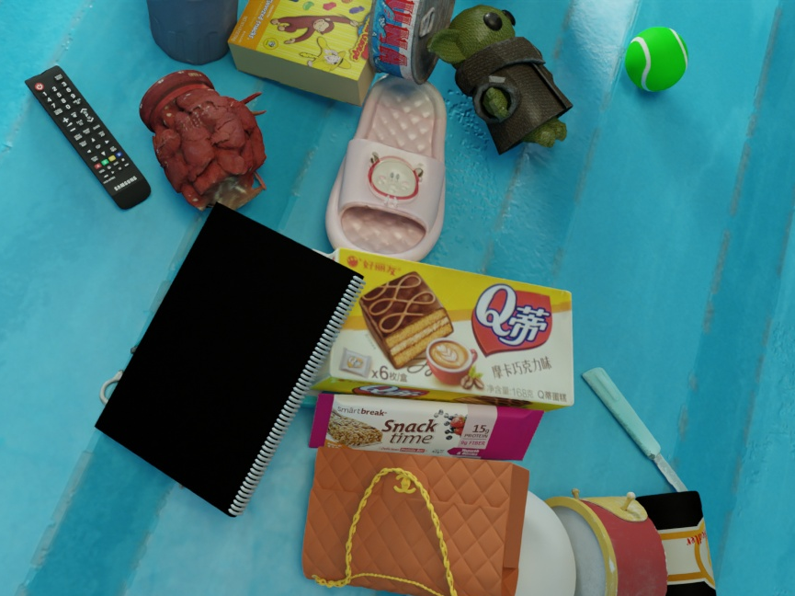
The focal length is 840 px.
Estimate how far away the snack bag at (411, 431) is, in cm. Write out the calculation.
Endpoints: (313, 419), (533, 434)
True size ≈ 19.1 cm
Size in pixels = √((533 − 313)² + (434 − 419)²) = 221 px
Depth = focal length × true size ÷ size in pixels = 840 × 19.1 ÷ 221 = 72.6 cm
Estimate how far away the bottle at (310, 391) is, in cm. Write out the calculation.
Endpoints: (323, 251), (313, 403)
True size ≈ 13.3 cm
Size in pixels = √((323 − 313)² + (403 − 251)²) = 152 px
Depth = focal length × true size ÷ size in pixels = 840 × 13.3 ÷ 152 = 73.5 cm
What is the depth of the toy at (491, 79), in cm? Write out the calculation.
Endpoints: (460, 12), (550, 146)
True size ≈ 15.6 cm
Size in pixels = √((550 − 460)² + (146 − 12)²) = 161 px
Depth = focal length × true size ÷ size in pixels = 840 × 15.6 ÷ 161 = 81.4 cm
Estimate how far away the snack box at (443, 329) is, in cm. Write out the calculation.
Endpoints: (315, 378), (573, 398)
True size ≈ 22.4 cm
Size in pixels = √((573 − 315)² + (398 − 378)²) = 259 px
Depth = focal length × true size ÷ size in pixels = 840 × 22.4 ÷ 259 = 72.6 cm
